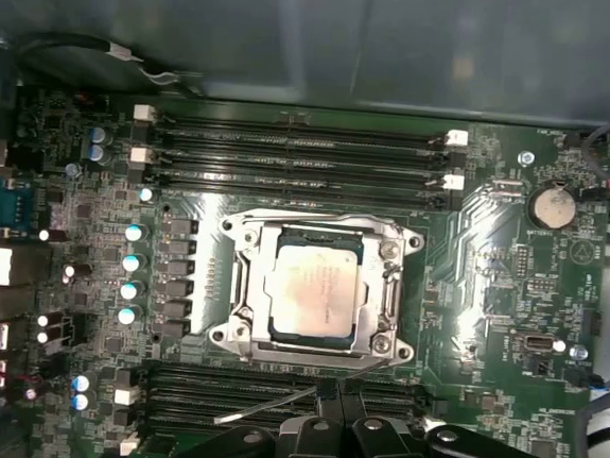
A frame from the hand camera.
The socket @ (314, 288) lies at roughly 20.3 cm from the camera.
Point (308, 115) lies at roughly 21.1 cm from the camera.
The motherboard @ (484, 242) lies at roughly 20.9 cm from the camera.
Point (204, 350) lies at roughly 21.3 cm from the camera.
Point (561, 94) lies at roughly 17.1 cm from the camera.
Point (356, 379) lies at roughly 20.9 cm from the camera.
